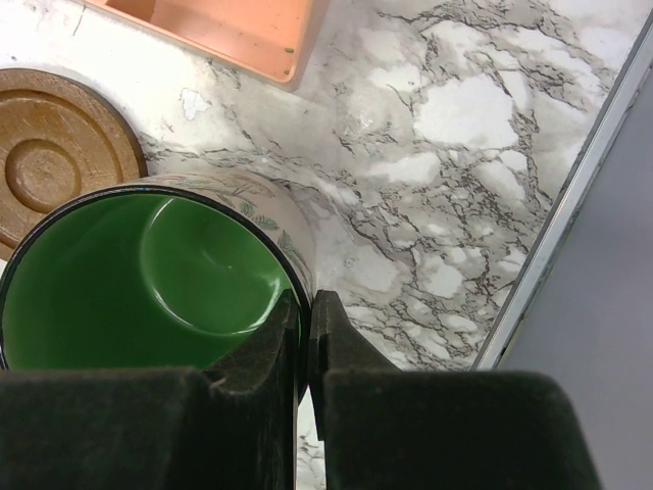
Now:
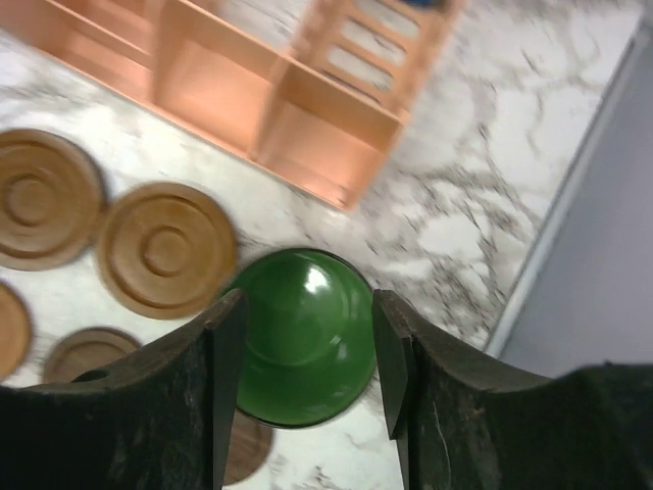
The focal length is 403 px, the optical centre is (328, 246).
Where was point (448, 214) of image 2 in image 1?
[460, 78]
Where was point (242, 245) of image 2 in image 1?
[152, 158]
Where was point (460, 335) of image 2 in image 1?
[483, 260]
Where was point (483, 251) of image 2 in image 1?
[517, 133]
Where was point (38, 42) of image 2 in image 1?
out of view
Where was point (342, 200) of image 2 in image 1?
[288, 71]
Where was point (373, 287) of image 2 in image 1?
[351, 203]
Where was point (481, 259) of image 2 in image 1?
[513, 146]
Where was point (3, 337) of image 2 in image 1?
out of view
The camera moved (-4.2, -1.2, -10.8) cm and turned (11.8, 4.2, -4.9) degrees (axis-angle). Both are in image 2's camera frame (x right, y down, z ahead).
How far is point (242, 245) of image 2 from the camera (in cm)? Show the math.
Same point in image 1: (152, 158)
Lens distortion: small
With the camera's turn undone = (152, 158) rotated by (-11.8, -4.2, 4.9) degrees = (126, 225)
Parallax in x = 126 - 242 = -116 px
Pixels from centre = 126 - 328 = -202 px
Depth = (focal length * move right - pixels from centre * move ahead) / parallax = (403 * (-4.2) - (-202) * (-10.8)) / (-116) = (-1692.6 - 2181.6) / (-116) = -3874.2 / (-116) = 33.4 cm
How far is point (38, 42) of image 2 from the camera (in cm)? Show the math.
Same point in image 1: out of view, so can't triangulate
Estimated depth ~ 26.8 cm
